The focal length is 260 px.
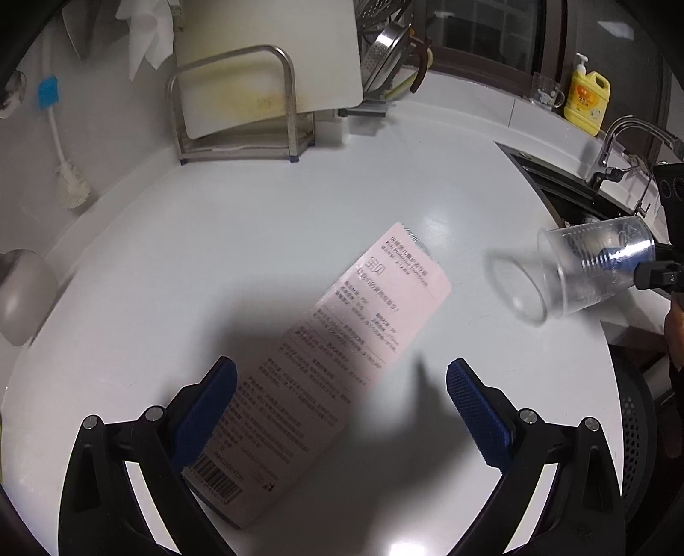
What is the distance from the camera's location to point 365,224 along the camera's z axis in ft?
0.75

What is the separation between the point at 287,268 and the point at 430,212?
0.16 metres

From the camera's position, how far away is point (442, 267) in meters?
0.20

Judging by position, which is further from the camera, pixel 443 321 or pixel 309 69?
pixel 309 69

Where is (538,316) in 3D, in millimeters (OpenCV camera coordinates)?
(157, 24, 166)

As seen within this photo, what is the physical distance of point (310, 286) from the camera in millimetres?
181

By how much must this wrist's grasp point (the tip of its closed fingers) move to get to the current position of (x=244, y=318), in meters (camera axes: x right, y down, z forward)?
(-0.063, -0.014, 0.031)

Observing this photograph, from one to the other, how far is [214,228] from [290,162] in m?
0.16

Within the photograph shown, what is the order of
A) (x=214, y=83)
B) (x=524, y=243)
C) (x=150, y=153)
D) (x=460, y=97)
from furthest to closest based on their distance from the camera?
(x=460, y=97) > (x=150, y=153) > (x=214, y=83) > (x=524, y=243)

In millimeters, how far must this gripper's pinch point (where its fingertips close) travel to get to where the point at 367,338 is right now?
20

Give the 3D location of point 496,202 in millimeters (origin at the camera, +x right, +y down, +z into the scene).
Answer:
(195, -106, 278)

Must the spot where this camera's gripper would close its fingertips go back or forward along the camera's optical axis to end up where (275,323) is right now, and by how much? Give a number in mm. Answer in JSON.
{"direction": "forward", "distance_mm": 30}

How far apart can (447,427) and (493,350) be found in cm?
6.3

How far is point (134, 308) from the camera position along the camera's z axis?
0.534 feet

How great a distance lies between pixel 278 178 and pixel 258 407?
26.2cm

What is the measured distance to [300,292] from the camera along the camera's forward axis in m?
0.18

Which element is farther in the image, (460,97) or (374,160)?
(460,97)

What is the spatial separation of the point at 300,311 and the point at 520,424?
0.14 m

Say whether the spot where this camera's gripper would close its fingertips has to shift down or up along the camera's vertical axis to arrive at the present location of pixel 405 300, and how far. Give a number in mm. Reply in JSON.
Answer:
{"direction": "up", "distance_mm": 27}

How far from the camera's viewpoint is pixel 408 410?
4.95 inches

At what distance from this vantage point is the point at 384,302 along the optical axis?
5.79 inches

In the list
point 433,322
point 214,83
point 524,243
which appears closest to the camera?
point 433,322

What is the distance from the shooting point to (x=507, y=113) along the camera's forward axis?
477 millimetres

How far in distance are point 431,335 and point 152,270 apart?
0.23 meters

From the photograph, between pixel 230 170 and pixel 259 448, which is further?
pixel 230 170

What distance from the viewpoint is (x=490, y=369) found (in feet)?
0.46

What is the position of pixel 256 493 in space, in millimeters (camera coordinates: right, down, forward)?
(-41, 100, 92)
